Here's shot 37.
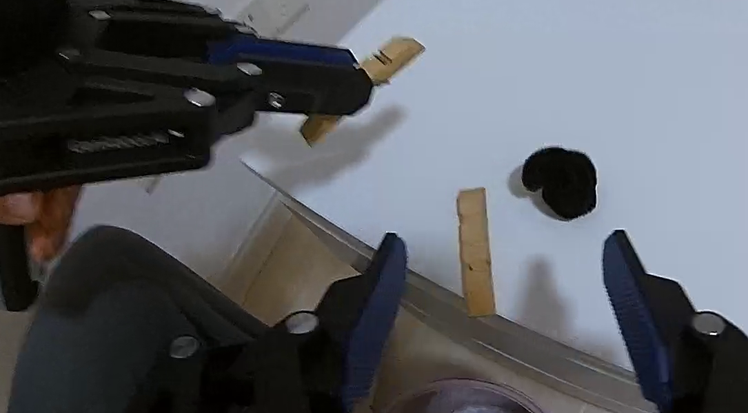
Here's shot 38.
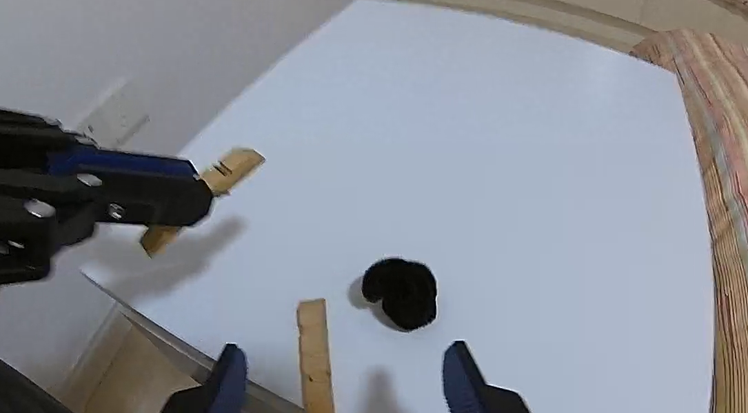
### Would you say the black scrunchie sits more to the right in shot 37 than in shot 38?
yes

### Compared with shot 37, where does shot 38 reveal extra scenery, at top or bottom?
top

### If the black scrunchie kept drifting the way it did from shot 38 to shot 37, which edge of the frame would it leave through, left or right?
right

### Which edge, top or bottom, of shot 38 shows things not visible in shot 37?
top

